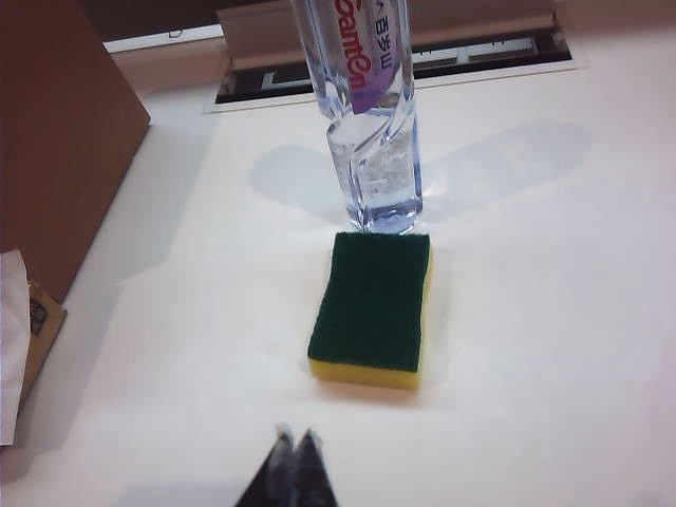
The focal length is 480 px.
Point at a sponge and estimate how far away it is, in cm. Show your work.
Pixel: (373, 306)
Edge pixels: (362, 385), (376, 233)
Apparent size = √((376 - 362)² + (385 - 233)²) = 153 px
Physical size ≈ 10.4 cm
Distance from the camera = focal length · physical size / apparent size = 480 · 10.4 / 153 = 32.6 cm
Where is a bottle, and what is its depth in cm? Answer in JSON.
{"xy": [364, 105], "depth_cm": 27.9}
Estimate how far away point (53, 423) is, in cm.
33.2
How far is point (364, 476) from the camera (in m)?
0.277
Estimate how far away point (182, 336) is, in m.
0.356
